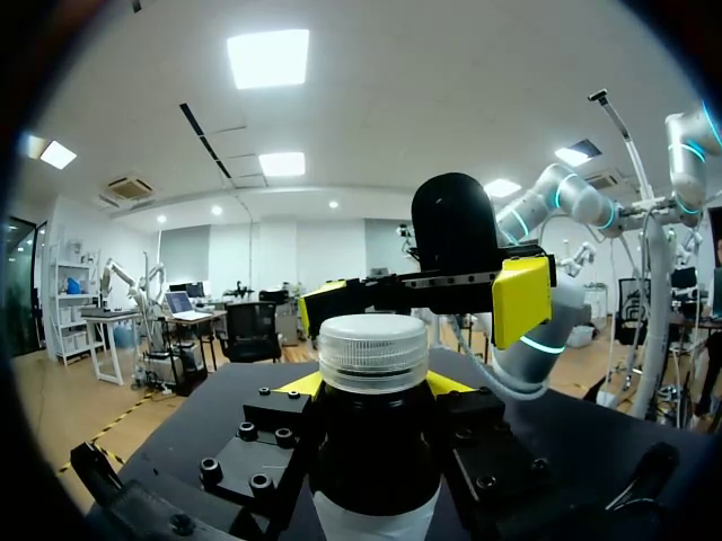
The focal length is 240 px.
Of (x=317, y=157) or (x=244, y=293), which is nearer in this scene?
(x=317, y=157)

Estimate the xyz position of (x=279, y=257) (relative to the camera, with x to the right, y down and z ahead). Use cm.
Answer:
(-160.0, -37.6, 404.7)

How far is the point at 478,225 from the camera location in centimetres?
17.9

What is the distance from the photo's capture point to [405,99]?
60.64 inches

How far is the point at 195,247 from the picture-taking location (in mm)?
3762

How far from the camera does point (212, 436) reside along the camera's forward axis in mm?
252

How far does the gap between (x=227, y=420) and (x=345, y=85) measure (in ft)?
6.492

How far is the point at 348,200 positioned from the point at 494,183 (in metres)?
2.299

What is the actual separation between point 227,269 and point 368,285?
14.968 feet

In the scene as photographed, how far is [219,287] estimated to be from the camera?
3859 millimetres

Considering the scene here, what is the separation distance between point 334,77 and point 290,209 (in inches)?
105.18

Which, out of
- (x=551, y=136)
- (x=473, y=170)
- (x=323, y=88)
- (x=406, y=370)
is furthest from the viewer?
(x=473, y=170)

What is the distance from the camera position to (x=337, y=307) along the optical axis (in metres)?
0.184

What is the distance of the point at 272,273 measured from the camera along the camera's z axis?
400.4 centimetres

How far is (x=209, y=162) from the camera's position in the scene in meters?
2.013

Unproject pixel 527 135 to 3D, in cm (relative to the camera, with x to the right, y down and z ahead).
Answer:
(169.7, -153.5, 180.3)

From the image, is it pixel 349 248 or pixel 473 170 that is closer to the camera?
pixel 473 170

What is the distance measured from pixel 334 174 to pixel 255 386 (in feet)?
9.516

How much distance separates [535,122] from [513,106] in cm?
36.9

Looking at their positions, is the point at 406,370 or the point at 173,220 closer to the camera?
the point at 406,370

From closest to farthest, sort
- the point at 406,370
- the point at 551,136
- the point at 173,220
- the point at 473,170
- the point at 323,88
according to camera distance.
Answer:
the point at 406,370 < the point at 323,88 < the point at 551,136 < the point at 473,170 < the point at 173,220

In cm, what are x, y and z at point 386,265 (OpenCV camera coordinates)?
(32.4, -24.8, 448.8)

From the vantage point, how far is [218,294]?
151.39 inches
